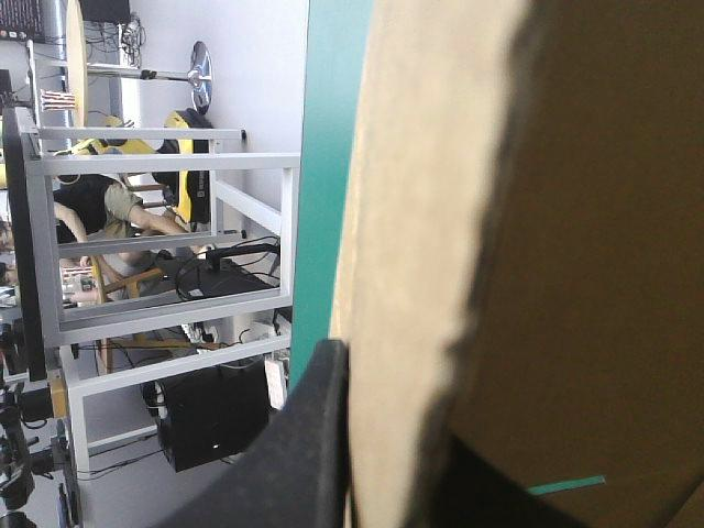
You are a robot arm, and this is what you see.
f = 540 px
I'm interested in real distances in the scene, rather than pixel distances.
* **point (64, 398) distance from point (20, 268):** 36 cm.
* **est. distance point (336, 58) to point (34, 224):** 119 cm.
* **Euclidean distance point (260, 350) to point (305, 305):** 134 cm.
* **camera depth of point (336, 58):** 45 cm.
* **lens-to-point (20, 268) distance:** 130 cm.
